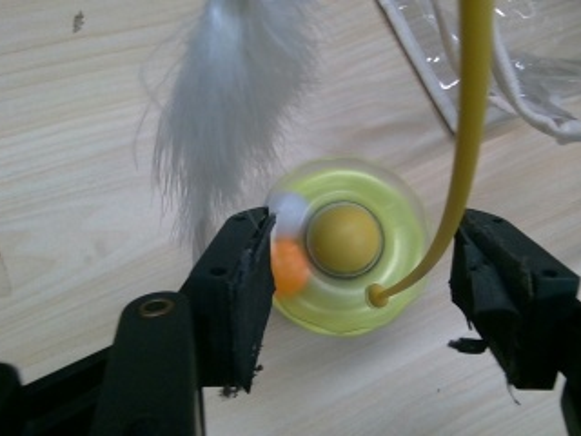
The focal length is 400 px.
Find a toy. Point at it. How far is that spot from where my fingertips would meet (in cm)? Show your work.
Where the fingertips would meet: pixel (362, 244), depth ≈ 11.4 cm
Toy: pixel (347, 246), depth ≈ 18.1 cm
Forward = object depth - fingertip depth = 18.1 - 11.4 = 6.7 cm
Right of the fingertips ≈ -0.1 cm
Down from the fingertips ≈ 0.5 cm
Distance = sqrt(forward^2 + right^2 + down^2) = sqrt(6.7^2 + (-0.1)^2 + 0.5^2) = 6.7 cm
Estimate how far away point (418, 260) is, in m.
0.19
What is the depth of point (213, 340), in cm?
7.5
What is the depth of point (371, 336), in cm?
23.3
